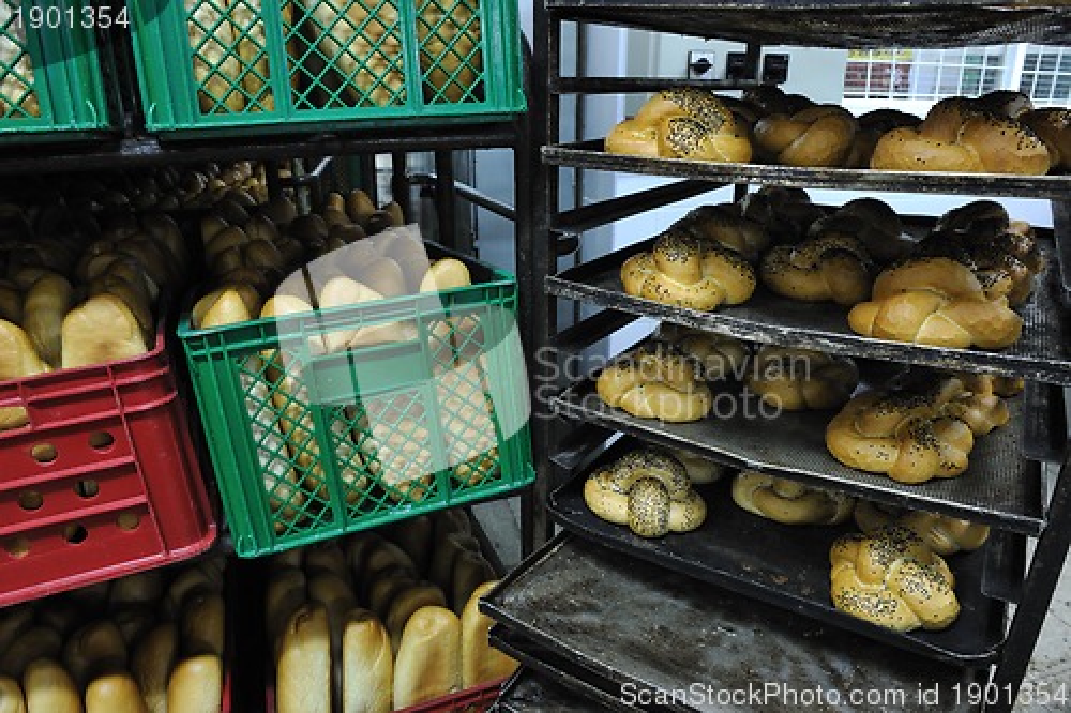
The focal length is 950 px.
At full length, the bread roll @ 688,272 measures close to 15.1 cm.
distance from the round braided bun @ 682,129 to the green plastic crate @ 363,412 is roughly 46.3 cm
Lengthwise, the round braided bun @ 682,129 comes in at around 14.2 cm.
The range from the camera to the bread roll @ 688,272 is 106.2 cm.
